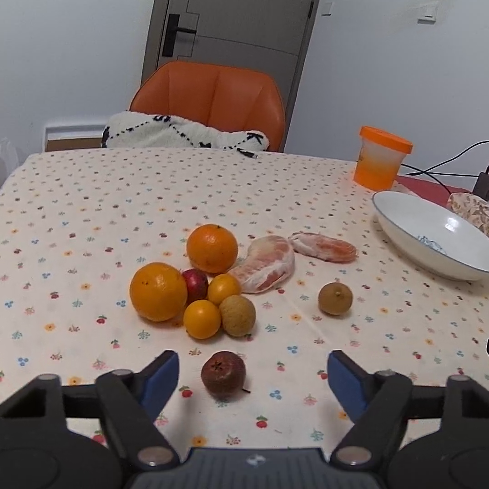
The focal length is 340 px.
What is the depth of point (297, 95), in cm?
175.8
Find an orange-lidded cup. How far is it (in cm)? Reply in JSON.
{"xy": [383, 152], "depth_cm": 53.5}
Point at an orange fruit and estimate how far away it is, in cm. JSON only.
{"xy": [158, 289], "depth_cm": 20.6}
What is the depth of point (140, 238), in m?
0.302
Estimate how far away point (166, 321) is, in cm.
22.4
